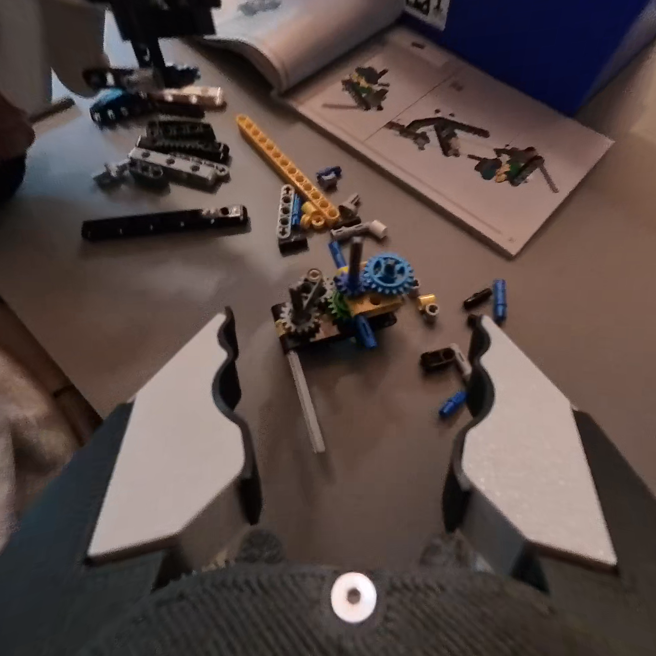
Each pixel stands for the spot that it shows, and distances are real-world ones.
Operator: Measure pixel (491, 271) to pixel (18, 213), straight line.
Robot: 268 mm
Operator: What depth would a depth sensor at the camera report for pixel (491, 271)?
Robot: 199 mm
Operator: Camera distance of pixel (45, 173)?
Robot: 238 mm
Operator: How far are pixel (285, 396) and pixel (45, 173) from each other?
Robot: 204 mm
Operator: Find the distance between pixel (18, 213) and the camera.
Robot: 225 mm
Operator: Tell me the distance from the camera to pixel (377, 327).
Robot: 176 mm
